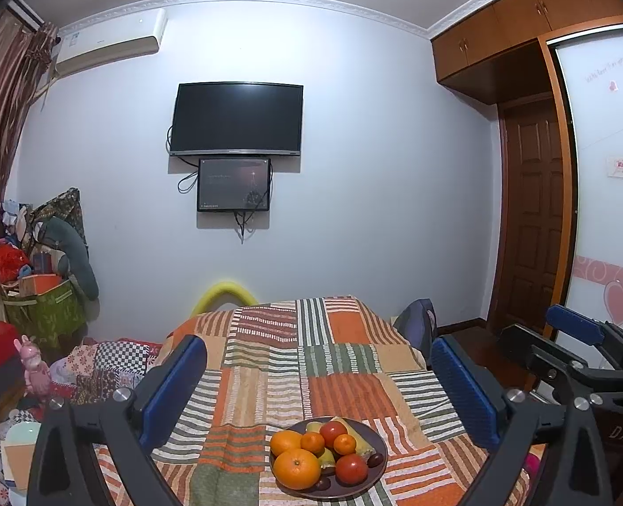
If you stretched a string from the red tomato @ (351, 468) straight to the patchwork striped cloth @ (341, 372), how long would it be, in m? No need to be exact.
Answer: ~0.3 meters
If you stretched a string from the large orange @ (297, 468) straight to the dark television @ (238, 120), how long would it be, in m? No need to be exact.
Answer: ~1.5 meters
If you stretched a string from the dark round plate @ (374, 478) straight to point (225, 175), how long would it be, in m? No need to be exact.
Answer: ~1.4 meters
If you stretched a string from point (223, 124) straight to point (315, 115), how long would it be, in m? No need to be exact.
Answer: ~0.5 meters
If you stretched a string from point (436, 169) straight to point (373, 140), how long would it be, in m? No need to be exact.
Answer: ~0.5 meters
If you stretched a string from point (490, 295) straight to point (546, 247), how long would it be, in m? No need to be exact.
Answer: ~0.7 meters
